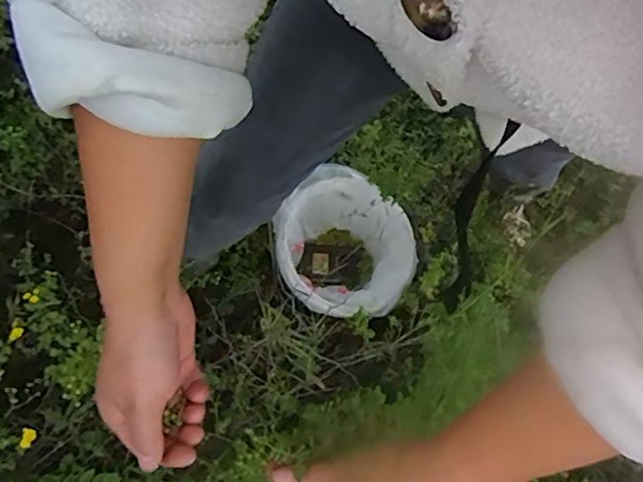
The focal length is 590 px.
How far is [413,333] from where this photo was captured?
34.98 inches

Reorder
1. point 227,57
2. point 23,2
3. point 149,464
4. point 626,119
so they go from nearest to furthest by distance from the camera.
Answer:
point 626,119 → point 23,2 → point 227,57 → point 149,464

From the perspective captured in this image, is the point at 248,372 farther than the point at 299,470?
Yes

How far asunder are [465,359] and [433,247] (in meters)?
0.191

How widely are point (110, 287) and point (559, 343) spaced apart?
245 mm

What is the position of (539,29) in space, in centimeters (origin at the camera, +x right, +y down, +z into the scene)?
(7.4, -7.2, 19.9)

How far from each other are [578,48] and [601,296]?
5.53 inches

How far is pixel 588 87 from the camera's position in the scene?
20.2 centimetres

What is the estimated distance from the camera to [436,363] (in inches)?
34.35

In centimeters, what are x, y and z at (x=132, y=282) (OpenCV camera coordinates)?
(-10.7, 2.3, 33.9)

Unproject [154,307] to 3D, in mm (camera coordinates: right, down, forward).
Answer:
(-99, 40, 352)

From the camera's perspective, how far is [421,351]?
873 mm

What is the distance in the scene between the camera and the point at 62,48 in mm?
261

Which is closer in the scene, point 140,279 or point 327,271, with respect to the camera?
point 140,279

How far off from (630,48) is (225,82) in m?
0.186

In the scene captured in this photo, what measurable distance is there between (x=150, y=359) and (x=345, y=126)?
15.60 inches

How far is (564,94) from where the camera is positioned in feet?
0.679

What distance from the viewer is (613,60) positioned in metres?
0.195

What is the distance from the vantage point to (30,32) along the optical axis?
268 millimetres

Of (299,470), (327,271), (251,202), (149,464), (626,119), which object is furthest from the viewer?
(327,271)

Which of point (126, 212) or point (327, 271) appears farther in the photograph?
point (327, 271)

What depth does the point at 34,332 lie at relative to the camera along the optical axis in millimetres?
795

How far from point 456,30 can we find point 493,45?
15 millimetres
